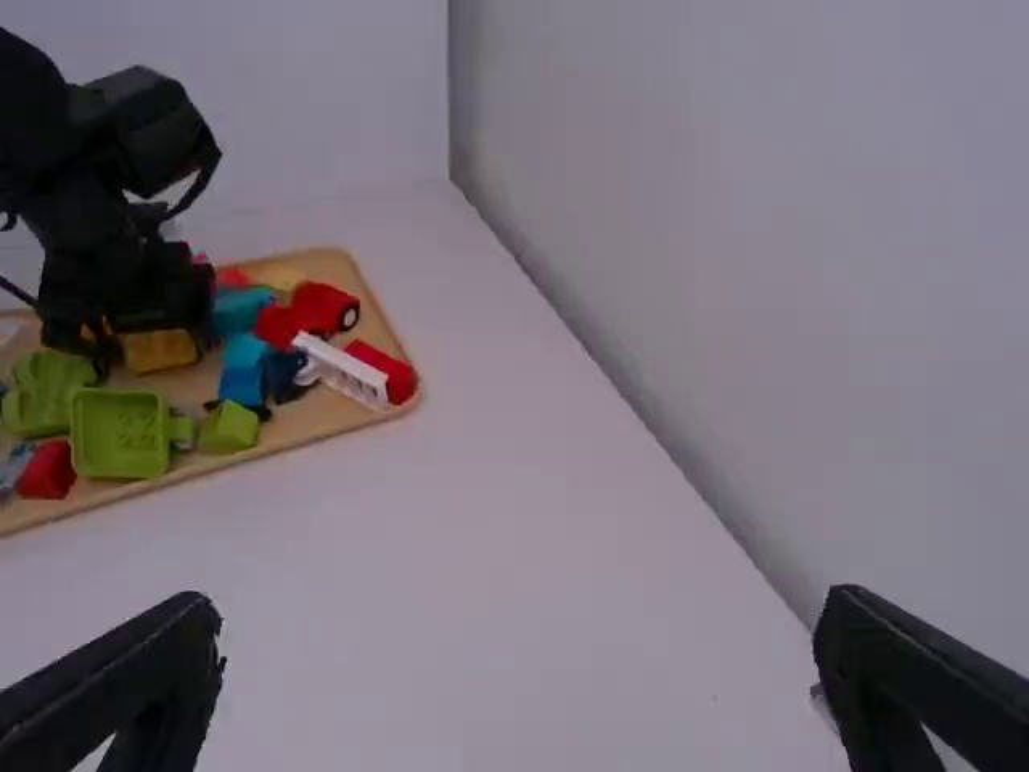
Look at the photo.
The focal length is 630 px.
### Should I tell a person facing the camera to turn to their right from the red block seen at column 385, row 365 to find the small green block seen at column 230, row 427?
yes

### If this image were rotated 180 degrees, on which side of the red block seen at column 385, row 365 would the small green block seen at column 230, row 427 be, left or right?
right

